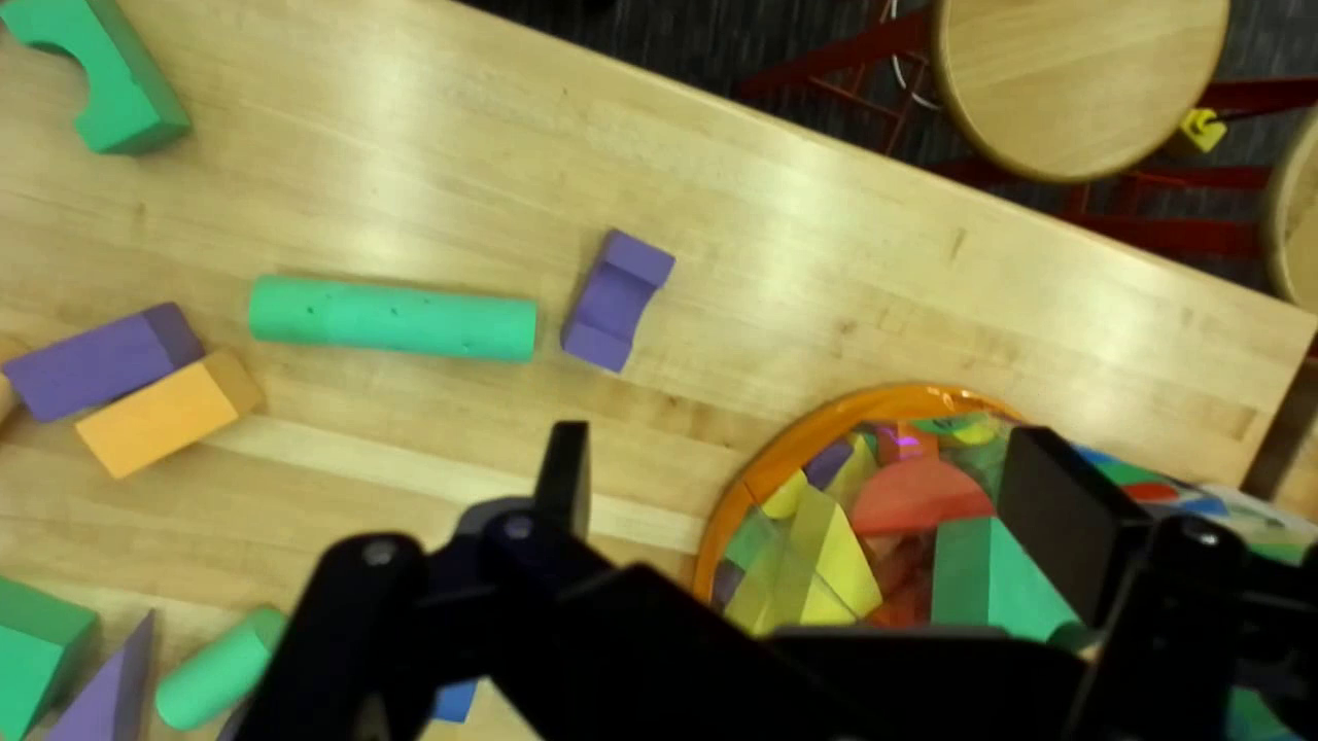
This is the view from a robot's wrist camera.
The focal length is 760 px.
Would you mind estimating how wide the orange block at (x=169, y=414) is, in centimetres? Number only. 4
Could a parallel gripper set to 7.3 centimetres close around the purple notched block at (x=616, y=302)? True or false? True
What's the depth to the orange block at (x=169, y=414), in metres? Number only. 0.41
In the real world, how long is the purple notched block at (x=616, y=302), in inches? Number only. 3
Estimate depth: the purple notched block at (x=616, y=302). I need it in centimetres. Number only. 44
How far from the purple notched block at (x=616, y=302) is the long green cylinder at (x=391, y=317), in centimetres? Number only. 13
